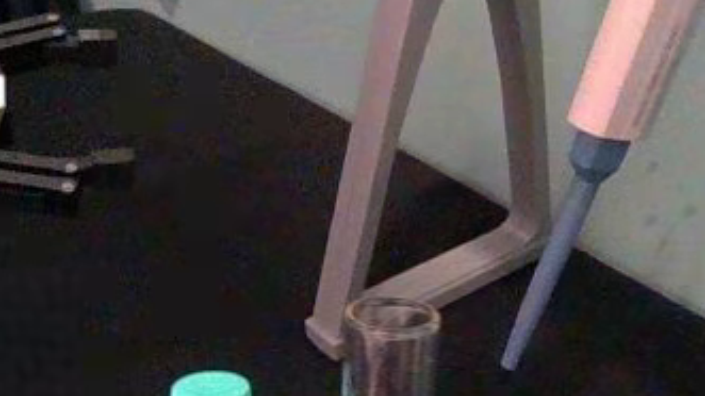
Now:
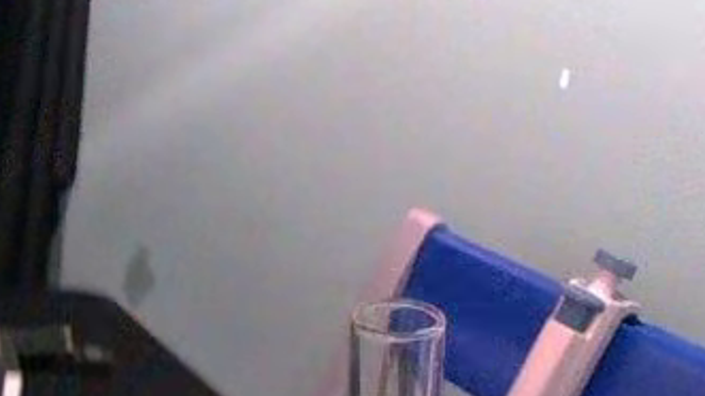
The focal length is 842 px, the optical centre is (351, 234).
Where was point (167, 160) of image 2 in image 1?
out of view
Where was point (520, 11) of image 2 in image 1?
out of view
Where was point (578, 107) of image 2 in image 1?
out of view
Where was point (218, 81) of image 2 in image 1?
out of view
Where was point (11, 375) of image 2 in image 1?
out of view
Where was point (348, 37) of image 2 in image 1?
out of view
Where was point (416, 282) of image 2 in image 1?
out of view
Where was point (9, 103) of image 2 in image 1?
out of view
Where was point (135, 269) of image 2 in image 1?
out of view
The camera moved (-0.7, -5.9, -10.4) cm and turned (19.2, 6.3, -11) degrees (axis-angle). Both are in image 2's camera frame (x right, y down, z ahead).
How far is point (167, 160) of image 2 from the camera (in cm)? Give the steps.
Same point in image 1: out of view, so can't triangulate
Depth by eye ≈ 88.2 cm
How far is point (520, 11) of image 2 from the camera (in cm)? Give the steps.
Same point in image 1: out of view, so can't triangulate
Depth by eye ≈ 54.0 cm
